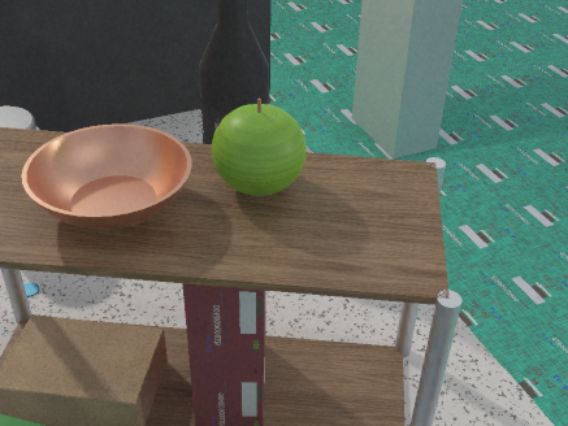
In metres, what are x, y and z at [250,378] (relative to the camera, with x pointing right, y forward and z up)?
(-0.027, 0.599, -0.136)

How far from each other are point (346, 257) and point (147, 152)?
0.17m

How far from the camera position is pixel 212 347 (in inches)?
22.65

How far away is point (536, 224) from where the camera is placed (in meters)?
2.38

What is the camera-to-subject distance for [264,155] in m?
0.50

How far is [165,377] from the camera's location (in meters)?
0.69

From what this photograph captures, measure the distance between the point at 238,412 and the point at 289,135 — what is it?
0.26 metres

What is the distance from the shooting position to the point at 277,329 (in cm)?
74.4

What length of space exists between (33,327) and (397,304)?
14.26 inches

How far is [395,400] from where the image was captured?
667 millimetres

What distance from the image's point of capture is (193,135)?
1033mm

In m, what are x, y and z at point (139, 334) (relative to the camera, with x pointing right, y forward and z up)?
(-0.130, 0.667, -0.110)

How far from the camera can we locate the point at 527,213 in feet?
7.94
